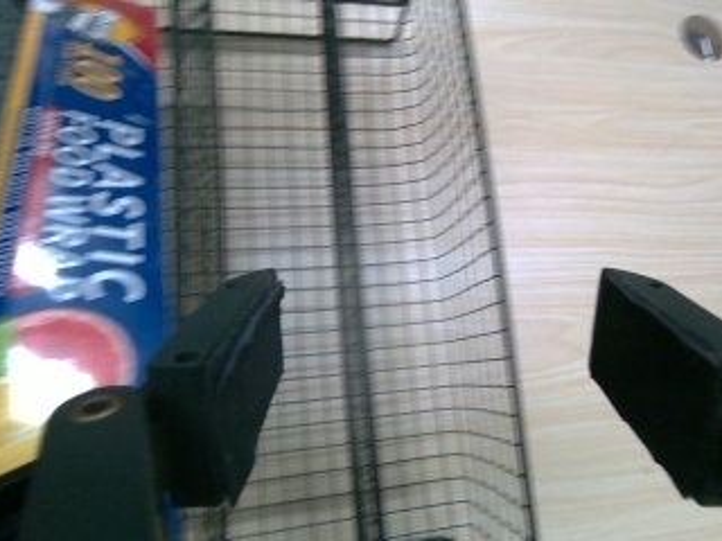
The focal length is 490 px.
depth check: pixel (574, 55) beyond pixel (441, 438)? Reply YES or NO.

YES.

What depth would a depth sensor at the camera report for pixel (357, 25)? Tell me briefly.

The distance between the lens and pixel (357, 25) is 14.6 in.

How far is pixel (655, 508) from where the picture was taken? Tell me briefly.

From the lens, pixel (655, 508) is about 13.1 in away.

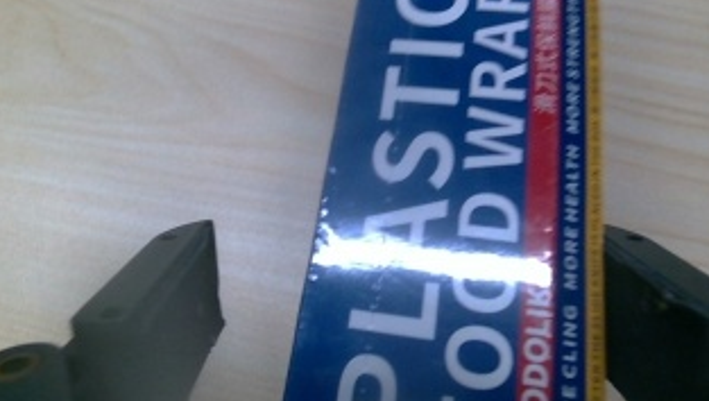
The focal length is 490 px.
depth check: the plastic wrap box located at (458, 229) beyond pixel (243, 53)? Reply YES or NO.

NO.

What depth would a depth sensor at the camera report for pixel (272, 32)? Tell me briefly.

The distance between the lens and pixel (272, 32) is 6.3 in.

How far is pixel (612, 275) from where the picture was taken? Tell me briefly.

From the lens, pixel (612, 275) is about 3.1 in away.

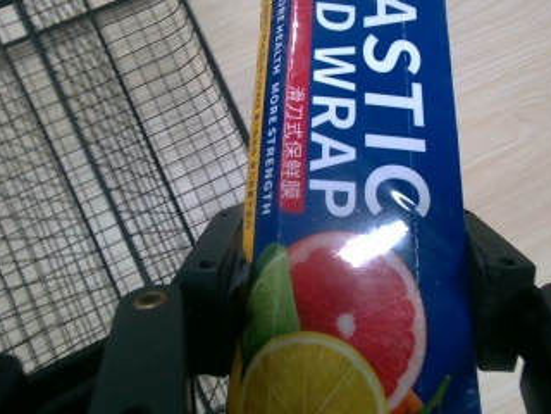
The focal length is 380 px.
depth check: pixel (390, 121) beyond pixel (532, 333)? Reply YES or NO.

YES.

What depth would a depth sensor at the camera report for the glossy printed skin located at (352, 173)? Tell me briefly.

The distance between the lens and the glossy printed skin located at (352, 173) is 3.3 in.

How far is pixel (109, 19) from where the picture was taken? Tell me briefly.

From the lens, pixel (109, 19) is about 13.1 in away.

